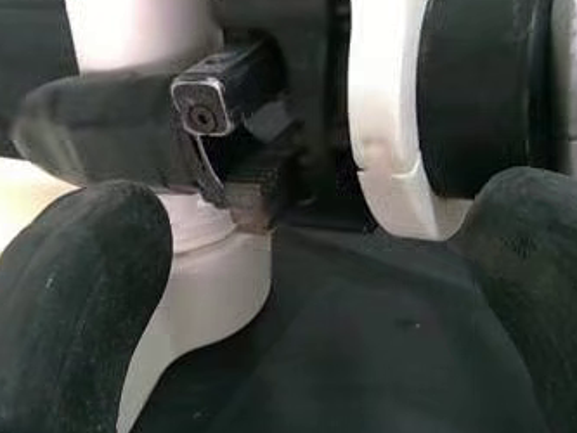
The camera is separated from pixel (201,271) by 19cm.
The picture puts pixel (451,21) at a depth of 11cm.
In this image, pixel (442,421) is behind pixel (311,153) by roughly 7cm.
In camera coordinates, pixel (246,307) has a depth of 21cm.
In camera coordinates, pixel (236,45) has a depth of 13cm.
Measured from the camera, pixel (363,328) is 23cm away.
